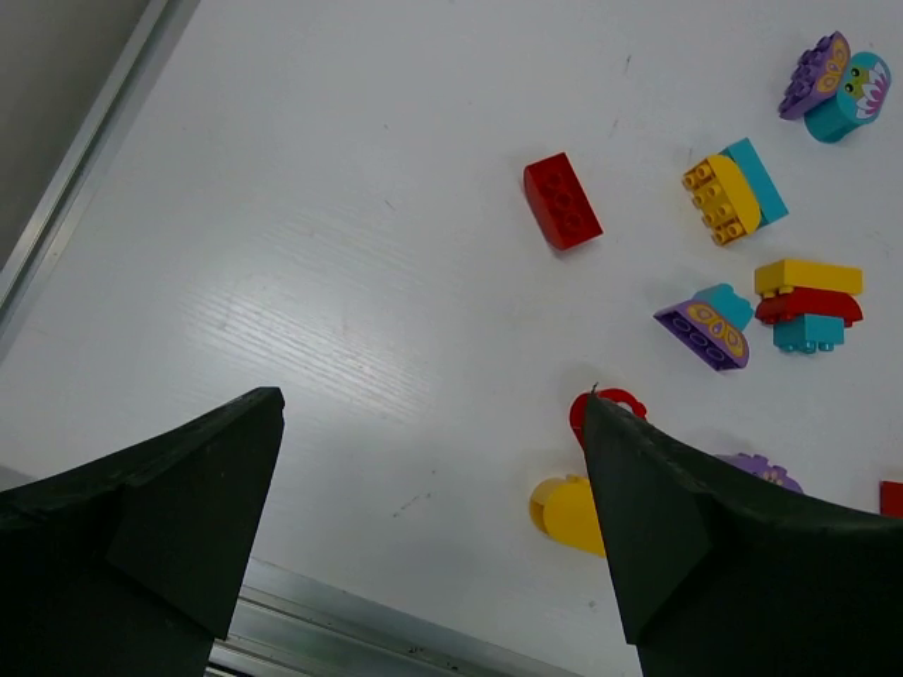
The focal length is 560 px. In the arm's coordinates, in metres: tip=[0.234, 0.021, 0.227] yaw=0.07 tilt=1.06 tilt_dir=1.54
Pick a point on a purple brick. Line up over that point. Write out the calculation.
Purple brick: at (816, 76)
Where the gripper would land: (384, 422)
Error right in the image ~ 0.315 m
Error up in the image ~ 0.264 m
Image right, in the arm's axes = (cos(yaw), sin(yaw)) = (cos(0.07), sin(0.07)) = (0.998, 0.070)
Image up, in the arm's axes = (-sin(yaw), cos(yaw)) = (-0.070, 0.998)
Move = error right * image right + error up * image up = 0.315 * (0.998, 0.070) + 0.264 * (-0.070, 0.998) = (0.296, 0.286) m
New position = tip + move = (0.234, 0.021) + (0.296, 0.286) = (0.530, 0.307) m
Length of the move = sqrt(0.296**2 + 0.286**2) = 0.412 m
Lined up before moving (within 0.02 m)? 0.412 >= 0.02, so no
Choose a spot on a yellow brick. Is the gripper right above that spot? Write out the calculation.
Yellow brick: at (788, 274)
Where the gripper would land: (384, 422)
Error right in the image ~ 0.277 m
Error up in the image ~ 0.107 m
Image right, in the arm's axes = (cos(yaw), sin(yaw)) = (cos(0.07), sin(0.07)) = (0.998, 0.070)
Image up, in the arm's axes = (-sin(yaw), cos(yaw)) = (-0.070, 0.998)
Move = error right * image right + error up * image up = 0.277 * (0.998, 0.070) + 0.107 * (-0.070, 0.998) = (0.269, 0.126) m
New position = tip + move = (0.234, 0.021) + (0.269, 0.126) = (0.503, 0.147) m
Length of the move = sqrt(0.269**2 + 0.126**2) = 0.297 m
Lined up (within 0.02 m)? 0.297 >= 0.02, so no
